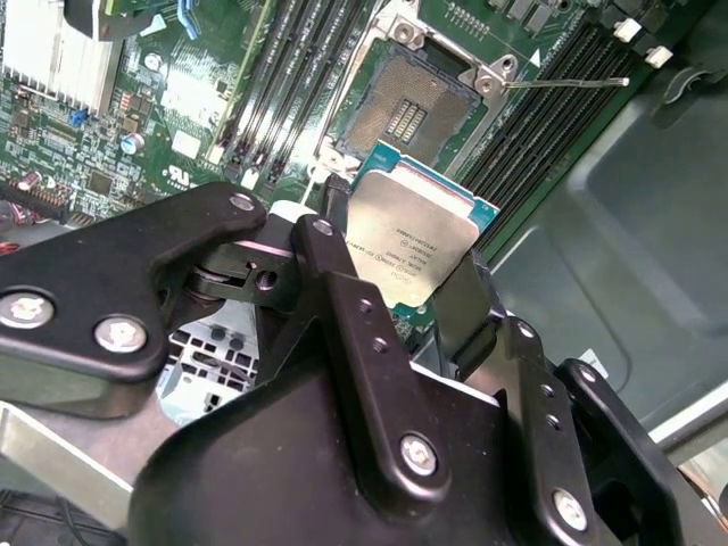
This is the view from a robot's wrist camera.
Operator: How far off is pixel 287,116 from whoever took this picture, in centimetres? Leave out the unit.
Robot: 22.6
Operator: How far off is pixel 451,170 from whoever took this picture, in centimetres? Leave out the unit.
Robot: 24.3
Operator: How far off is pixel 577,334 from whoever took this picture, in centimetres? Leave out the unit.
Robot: 19.3
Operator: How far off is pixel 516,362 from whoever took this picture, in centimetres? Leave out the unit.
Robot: 10.2
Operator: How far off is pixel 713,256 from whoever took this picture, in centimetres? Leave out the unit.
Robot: 15.4
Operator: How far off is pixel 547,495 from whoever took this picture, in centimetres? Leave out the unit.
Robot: 6.8
